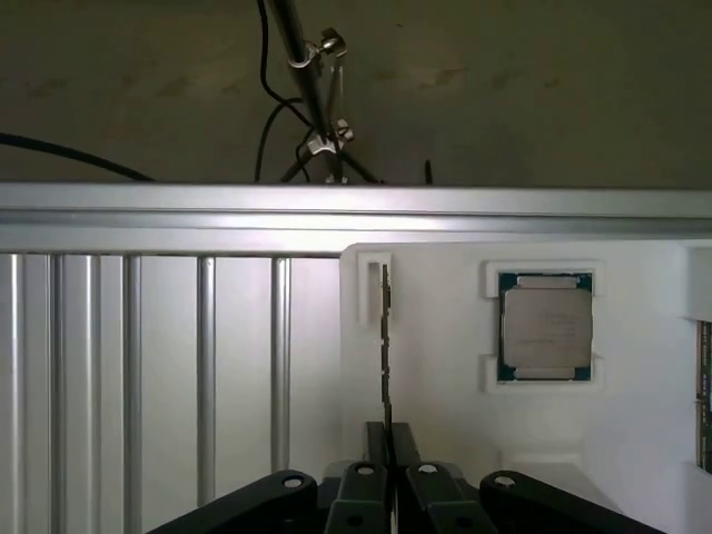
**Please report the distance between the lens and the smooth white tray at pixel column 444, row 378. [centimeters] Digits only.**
22.0

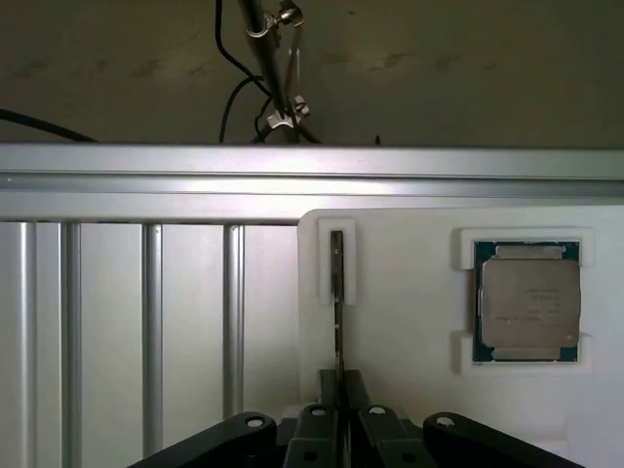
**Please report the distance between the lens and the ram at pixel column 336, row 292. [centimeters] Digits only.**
15.3

